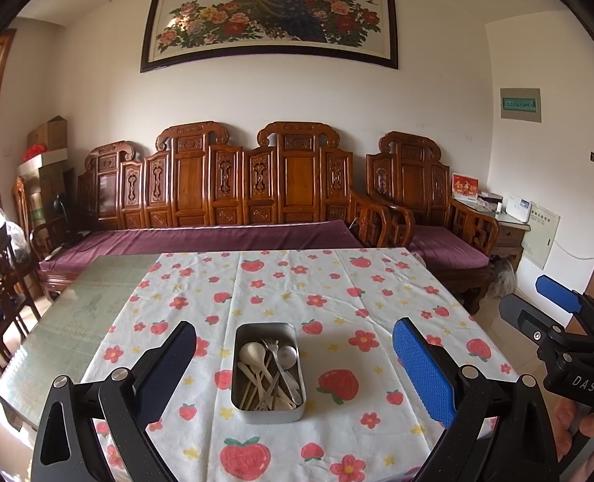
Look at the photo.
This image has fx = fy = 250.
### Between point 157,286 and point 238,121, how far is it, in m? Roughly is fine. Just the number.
1.18

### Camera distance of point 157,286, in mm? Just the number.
675

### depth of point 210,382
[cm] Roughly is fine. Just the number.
39

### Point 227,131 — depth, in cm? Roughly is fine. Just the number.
141

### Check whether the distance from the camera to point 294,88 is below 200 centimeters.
yes

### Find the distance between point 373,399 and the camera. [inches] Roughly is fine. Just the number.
14

